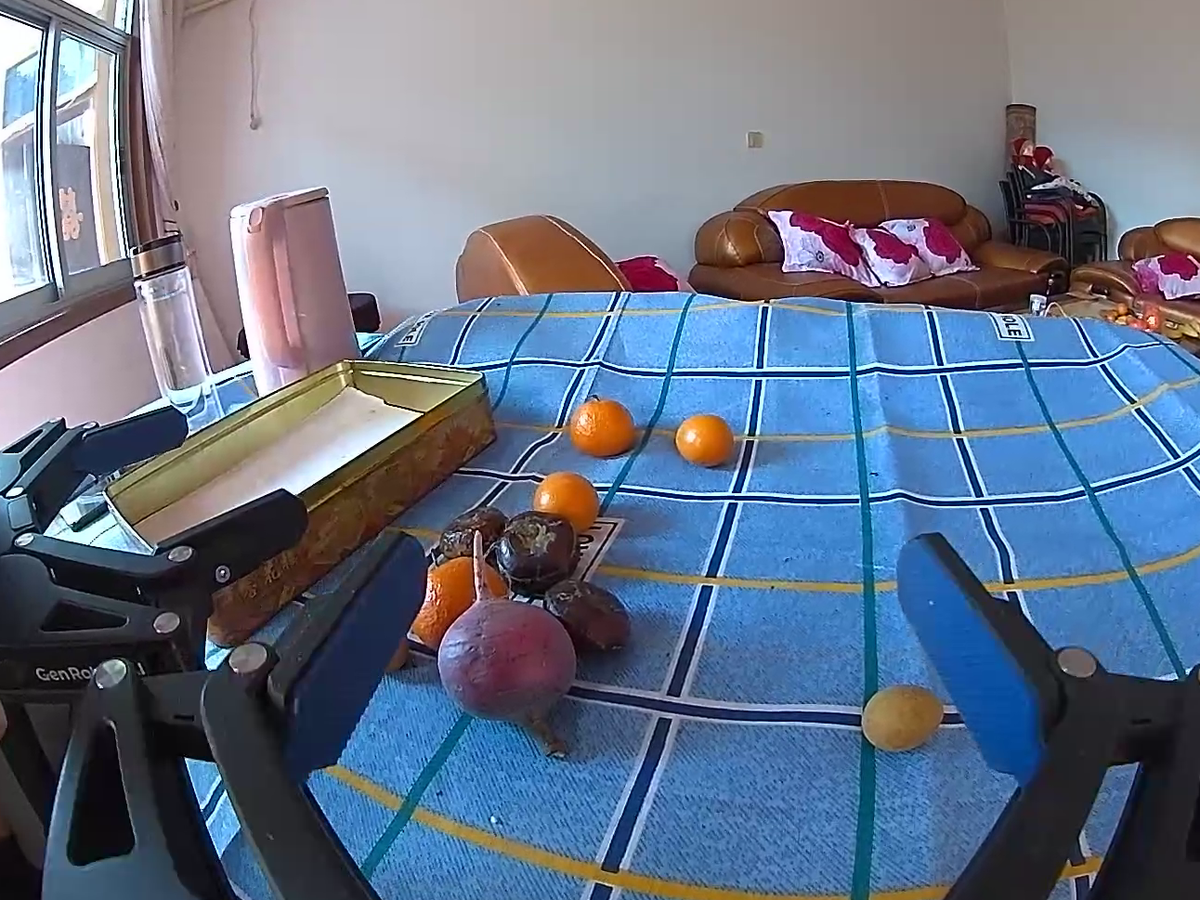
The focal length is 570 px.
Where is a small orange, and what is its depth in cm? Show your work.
Location: (562, 493)
Endpoints: (540, 483), (598, 513)
Span in pixels = √((598 - 540)² + (513 - 483)²) = 65 px
True span ≈ 3.7 cm
Distance from the camera = focal length × true span / span in pixels = 570 × 3.7 / 65 = 32.4 cm
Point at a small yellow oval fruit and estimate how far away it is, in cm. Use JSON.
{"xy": [903, 715], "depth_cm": 15.8}
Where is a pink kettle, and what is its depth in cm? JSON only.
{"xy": [289, 271], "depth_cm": 48.9}
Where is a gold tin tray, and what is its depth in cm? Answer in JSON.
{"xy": [376, 485], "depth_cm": 32.0}
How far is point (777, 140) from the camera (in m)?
2.958
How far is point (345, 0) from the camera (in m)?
1.900
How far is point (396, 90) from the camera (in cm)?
216.0
